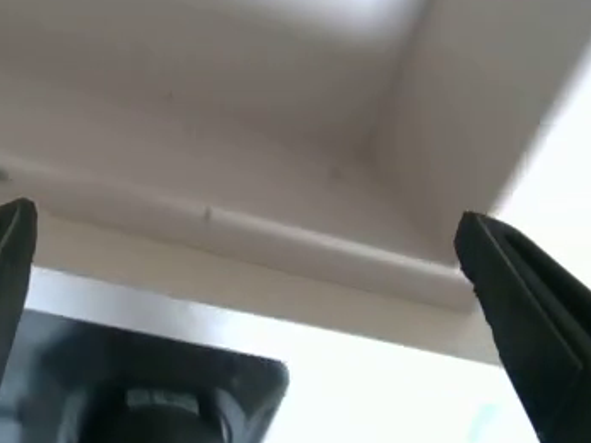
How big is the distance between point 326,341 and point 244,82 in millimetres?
181

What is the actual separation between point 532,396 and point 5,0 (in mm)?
302

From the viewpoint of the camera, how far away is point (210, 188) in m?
0.23

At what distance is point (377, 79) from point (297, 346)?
19.1 centimetres

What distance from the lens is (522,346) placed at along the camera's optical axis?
4.25 inches

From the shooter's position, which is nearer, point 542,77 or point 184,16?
point 542,77

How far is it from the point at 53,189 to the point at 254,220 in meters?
0.08

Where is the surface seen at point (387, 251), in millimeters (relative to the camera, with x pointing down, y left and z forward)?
(12, -36, 234)

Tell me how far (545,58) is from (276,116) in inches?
6.01

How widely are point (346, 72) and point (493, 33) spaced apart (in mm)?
93

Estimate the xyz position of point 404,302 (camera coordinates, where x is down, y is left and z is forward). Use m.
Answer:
(0.032, -0.042, 0.230)

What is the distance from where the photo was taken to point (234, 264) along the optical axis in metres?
0.21

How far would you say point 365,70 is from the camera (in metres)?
0.33

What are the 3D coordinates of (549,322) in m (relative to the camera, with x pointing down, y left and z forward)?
(0.017, -0.042, 0.100)

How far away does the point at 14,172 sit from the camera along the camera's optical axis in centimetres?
18.8

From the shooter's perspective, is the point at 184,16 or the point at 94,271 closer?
the point at 94,271

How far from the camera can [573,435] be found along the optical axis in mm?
95

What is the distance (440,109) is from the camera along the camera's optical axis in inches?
10.87

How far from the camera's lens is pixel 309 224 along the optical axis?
23.2 centimetres

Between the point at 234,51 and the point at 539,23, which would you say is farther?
the point at 234,51

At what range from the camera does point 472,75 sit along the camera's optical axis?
261 millimetres
